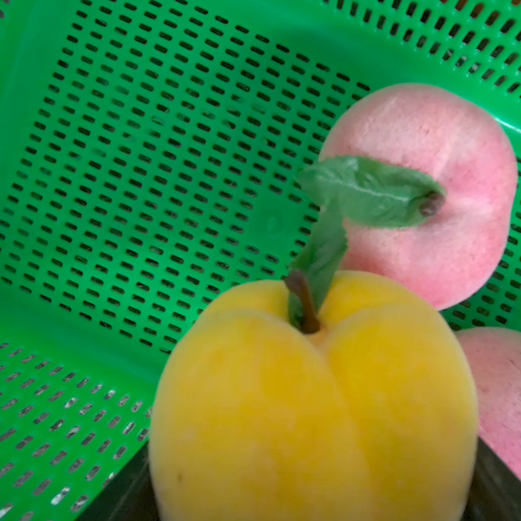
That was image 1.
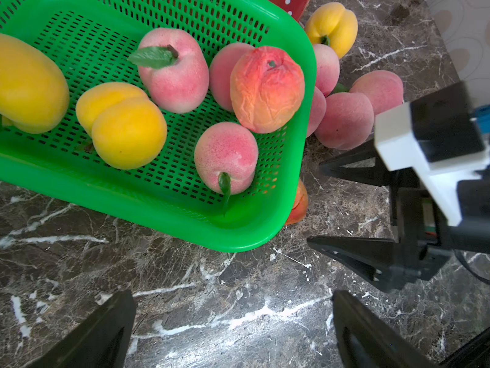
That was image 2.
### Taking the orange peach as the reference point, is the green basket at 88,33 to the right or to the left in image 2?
left

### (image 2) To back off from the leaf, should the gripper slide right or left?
right

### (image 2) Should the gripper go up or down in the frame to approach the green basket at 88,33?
up

